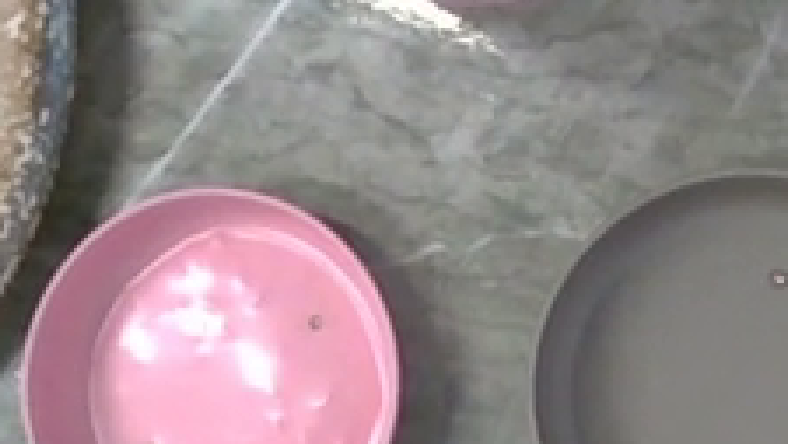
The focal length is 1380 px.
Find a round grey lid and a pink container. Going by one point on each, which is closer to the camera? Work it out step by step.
Round grey lid: pixel (758, 330), depth ~ 37.0 cm
Pink container: pixel (208, 347), depth ~ 41.3 cm
Comparison: 37.0 < 41.3
Closer to the camera: round grey lid
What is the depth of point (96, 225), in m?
0.433
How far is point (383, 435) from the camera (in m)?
0.379
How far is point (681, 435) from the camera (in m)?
0.377
